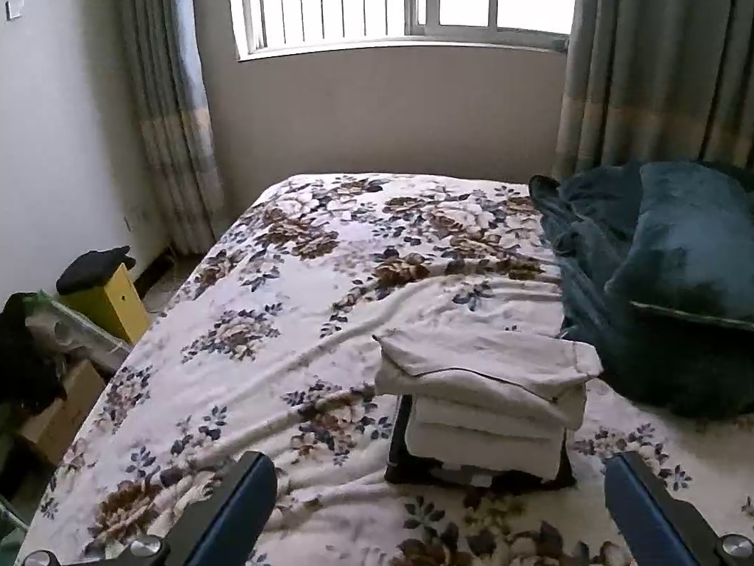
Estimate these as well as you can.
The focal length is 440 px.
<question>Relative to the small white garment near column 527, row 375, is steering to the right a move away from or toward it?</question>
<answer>toward</answer>
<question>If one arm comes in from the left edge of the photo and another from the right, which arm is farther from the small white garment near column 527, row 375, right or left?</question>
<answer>left</answer>
